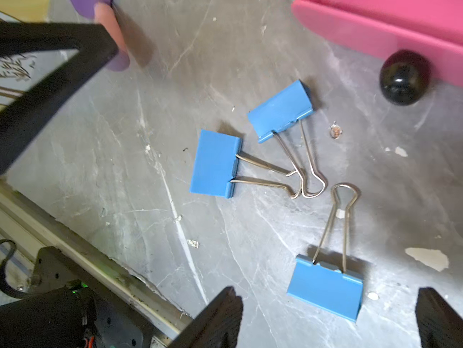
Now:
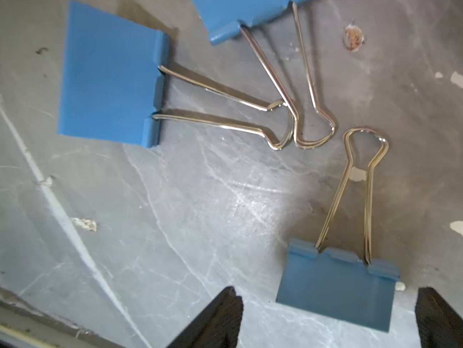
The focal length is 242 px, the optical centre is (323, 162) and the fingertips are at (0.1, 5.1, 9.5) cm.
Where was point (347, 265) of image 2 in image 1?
[330, 273]
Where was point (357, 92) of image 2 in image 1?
[339, 162]
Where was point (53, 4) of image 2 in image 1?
[192, 127]
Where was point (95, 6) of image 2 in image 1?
[211, 128]
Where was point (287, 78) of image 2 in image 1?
[298, 157]
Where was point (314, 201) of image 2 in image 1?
[315, 231]
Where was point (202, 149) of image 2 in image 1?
[254, 199]
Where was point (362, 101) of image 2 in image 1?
[342, 168]
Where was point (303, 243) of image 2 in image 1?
[305, 256]
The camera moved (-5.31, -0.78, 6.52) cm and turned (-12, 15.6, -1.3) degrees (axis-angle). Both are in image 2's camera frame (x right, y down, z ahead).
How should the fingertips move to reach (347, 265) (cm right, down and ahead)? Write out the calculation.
In image 1: (330, 273)
Lens distortion: small
Corrected for the turn = (330, 273) rotated by (12, -15.6, 1.3) degrees = (263, 218)
Disparity in x = 263 - 347 = -84 px
Pixels from centre = 263 - 323 = -60 px
Depth = (focal length × move right - pixels from centre × move ahead) / disparity = (242 × (-5.31) - (-60) × 6.52) / (-84) = (-1285.02 - (-391.2)) / (-84) = -893.82 / (-84) = 10.6 cm
Right of the camera ≈ 1.1 cm
Down from the camera ≈ 4.3 cm
Offset = (right, down, depth) - fingertips = (1.1, 4.3, 10.6) - (0.1, 5.1, 9.5) = (1.0, -0.8, 1.1) cm
Between the fingers? maybe
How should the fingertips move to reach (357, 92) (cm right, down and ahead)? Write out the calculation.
In image 1: (339, 162)
Lens distortion: small
Corrected for the turn = (339, 162) rotated by (12, -15.6, 1.3) degrees = (272, 109)
Disparity in x = 272 - 357 = -85 px
Pixels from centre = 272 - 323 = -51 px
Depth = (focal length × move right - pixels from centre × move ahead) / disparity = (242 × (-5.31) - (-51) × 6.52) / (-85) = (-1285.02 - (-332.52)) / (-85) = -952.5 / (-85) = 11.2 cm
Right of the camera ≈ 1.6 cm
Down from the camera ≈ -3.0 cm
Offset = (right, down, depth) - fingertips = (1.6, -3.0, 11.2) - (0.1, 5.1, 9.5) = (1.5, -8.1, 1.7) cm
Between the fingers? no
